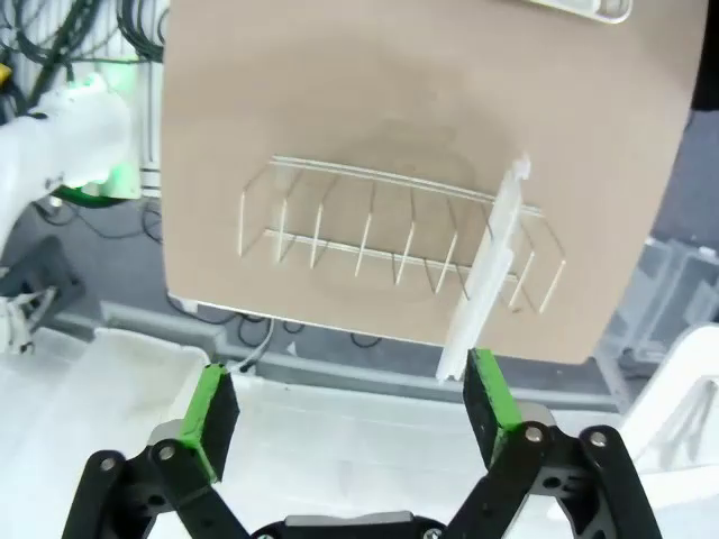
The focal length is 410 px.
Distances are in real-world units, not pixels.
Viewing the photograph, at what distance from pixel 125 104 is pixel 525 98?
0.556 metres

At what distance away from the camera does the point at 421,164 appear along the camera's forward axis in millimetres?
410

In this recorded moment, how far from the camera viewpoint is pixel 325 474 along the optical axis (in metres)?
1.340

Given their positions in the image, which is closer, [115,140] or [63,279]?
[115,140]

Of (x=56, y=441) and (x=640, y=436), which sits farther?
(x=56, y=441)

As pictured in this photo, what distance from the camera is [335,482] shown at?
1.315m

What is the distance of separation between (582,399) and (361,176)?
6.177 feet

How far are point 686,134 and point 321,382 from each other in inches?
71.33

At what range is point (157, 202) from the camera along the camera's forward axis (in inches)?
55.46

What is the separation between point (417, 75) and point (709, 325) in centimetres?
58.7

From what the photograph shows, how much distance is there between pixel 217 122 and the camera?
0.400 metres

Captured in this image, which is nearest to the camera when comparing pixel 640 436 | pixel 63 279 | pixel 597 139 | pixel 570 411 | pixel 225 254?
pixel 597 139

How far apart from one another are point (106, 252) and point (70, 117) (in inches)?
53.00

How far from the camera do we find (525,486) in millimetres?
76

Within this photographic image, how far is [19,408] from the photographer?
1219mm

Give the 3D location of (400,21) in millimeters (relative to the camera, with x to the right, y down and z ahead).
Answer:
(39, -245, 339)

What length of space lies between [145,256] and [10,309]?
25.13 inches

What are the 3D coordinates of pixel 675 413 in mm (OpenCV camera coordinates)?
(602, 261, 578)

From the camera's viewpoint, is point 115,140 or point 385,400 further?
point 385,400

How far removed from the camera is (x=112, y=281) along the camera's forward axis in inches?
63.77

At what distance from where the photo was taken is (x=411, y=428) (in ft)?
5.220

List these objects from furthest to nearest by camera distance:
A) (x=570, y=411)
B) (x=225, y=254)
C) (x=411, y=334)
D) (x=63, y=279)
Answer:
(x=570, y=411), (x=63, y=279), (x=411, y=334), (x=225, y=254)

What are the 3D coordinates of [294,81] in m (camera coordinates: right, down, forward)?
(-0.065, -0.196, 0.375)
